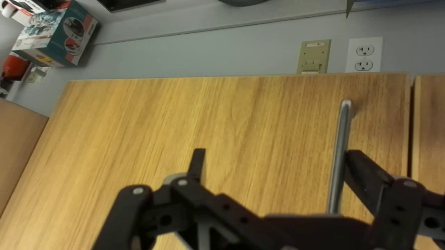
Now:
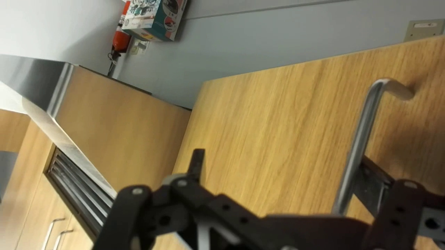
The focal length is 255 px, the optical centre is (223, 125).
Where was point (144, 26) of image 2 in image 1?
[38, 46]
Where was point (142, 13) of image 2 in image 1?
[37, 33]
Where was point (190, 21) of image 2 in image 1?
[99, 46]
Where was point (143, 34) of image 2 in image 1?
[38, 56]
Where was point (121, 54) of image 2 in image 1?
[14, 82]
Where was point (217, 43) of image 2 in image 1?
[125, 66]
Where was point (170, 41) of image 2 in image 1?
[74, 66]
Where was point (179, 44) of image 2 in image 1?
[85, 70]
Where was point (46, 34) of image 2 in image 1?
out of view
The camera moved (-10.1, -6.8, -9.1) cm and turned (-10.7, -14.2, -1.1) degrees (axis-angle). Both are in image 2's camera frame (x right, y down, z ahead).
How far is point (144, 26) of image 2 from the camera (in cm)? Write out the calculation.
In image 1: (38, 46)
Lens distortion: small
Without the rotation = (38, 46) rotated by (10.7, 14.2, 1.1) degrees = (114, 2)
Shift in x = 114 - 144 = -30 px
Pixels from centre = 114 - 223 = -109 px
Depth = (focal length * move right - pixels from centre * move ahead) / shift = (255 * (-10.1) - (-109) * (-9.1)) / (-30) = (-2575.5 - 991.9) / (-30) = -3567.4 / (-30) = 118.9 cm
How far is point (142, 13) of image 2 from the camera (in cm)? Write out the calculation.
In image 1: (37, 33)
Lens distortion: small
Without the rotation = (37, 33) rotated by (10.7, 14.2, 1.1) degrees = (112, -11)
Shift in x = 112 - 142 = -30 px
Pixels from centre = 112 - 223 = -111 px
Depth = (focal length * move right - pixels from centre * move ahead) / shift = (255 * (-10.1) - (-111) * (-9.1)) / (-30) = (-2575.5 - 1010.1) / (-30) = -3585.6 / (-30) = 119.5 cm
